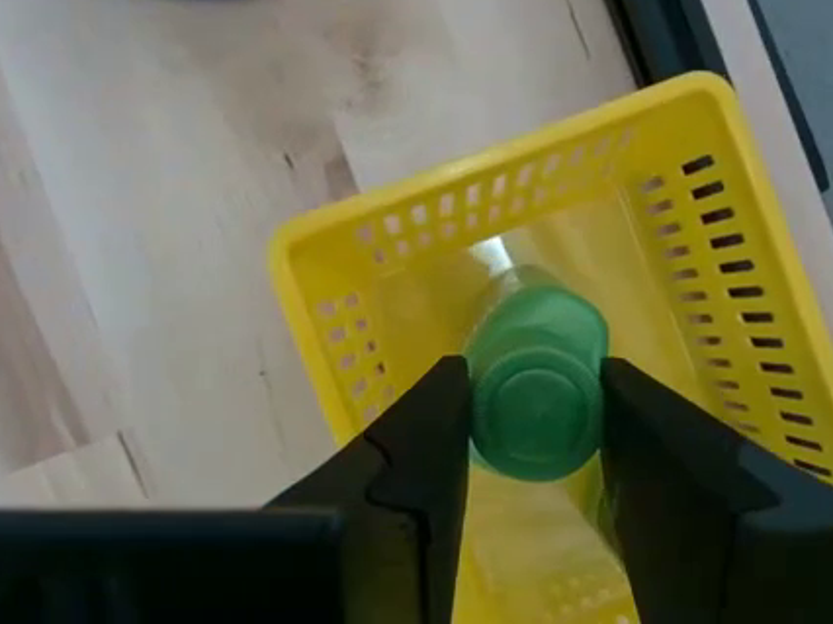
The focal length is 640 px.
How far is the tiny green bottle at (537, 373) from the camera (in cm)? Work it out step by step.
Real span ≈ 2.0 cm
Opposite edges: (470, 373), (601, 373)
Span in the image = 601 - 470 = 131 px
Depth = focal length × real span / span in the image = 640 × 2.0 / 131 = 9.8 cm
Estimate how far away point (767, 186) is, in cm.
14.7
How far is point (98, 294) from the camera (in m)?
0.189
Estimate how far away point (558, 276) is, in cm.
19.7
